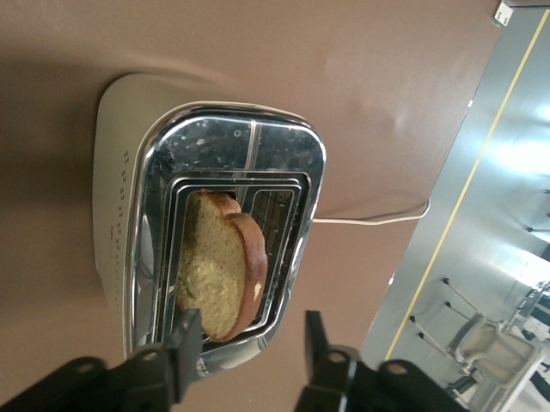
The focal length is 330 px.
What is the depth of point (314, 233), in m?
0.602
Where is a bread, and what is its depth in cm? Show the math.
Location: (222, 270)
Edge pixels: (213, 341), (231, 199)
Apparent span = √((231 - 213)² + (341 - 199)²) = 143 px
Actual span ≈ 10.8 cm
Depth = focal length · actual span / apparent span = 330 · 10.8 / 143 = 24.9 cm
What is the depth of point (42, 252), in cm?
35.8
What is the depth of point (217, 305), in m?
0.236
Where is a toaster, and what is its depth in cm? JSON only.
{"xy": [174, 137], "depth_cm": 20.2}
